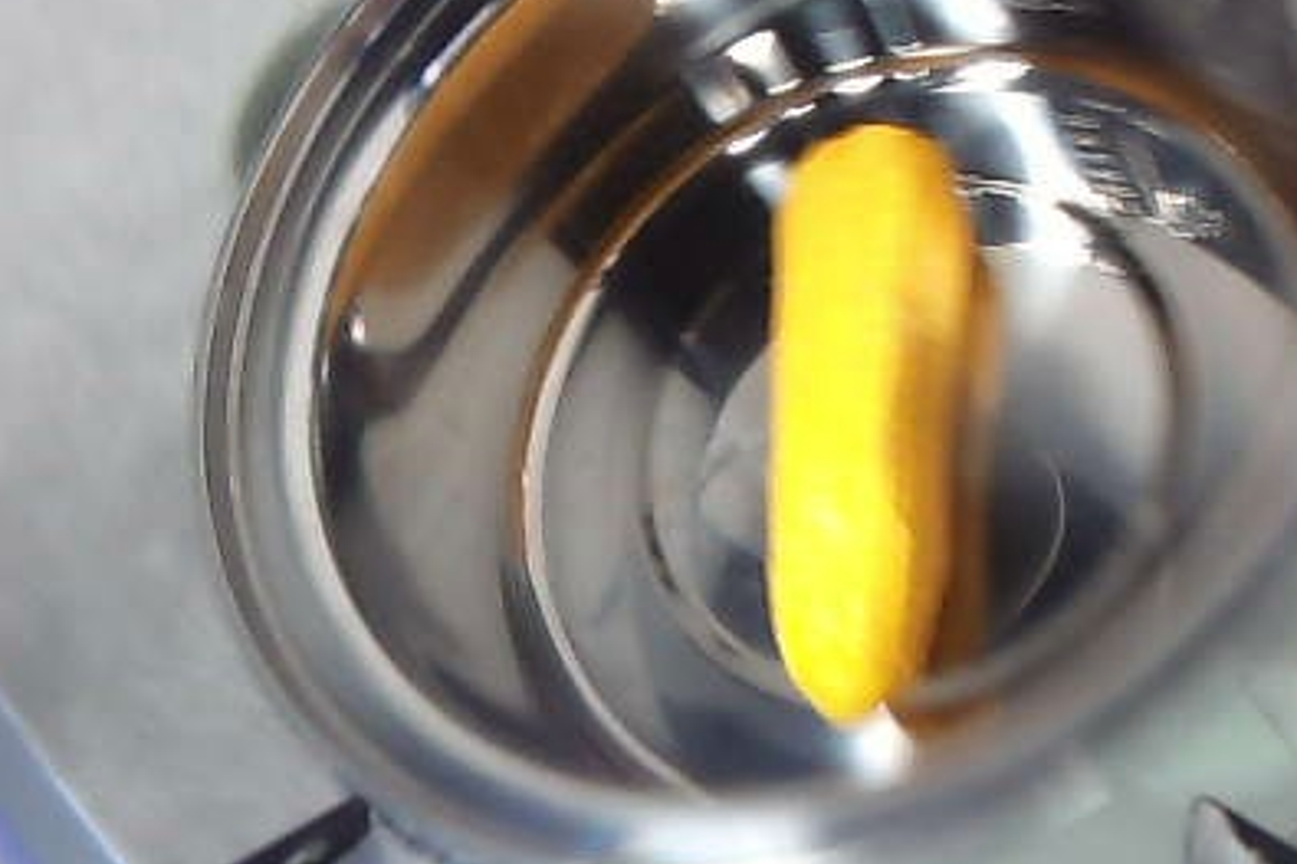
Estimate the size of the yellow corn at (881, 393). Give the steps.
Actual size: about 13.1 cm
Edge pixels: (874, 721), (887, 123)
Apparent size = sqrt((887 - 874)^2 + (721 - 123)^2) = 598 px
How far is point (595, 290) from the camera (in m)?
0.38
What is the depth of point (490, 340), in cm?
35.7
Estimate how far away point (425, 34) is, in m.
0.32
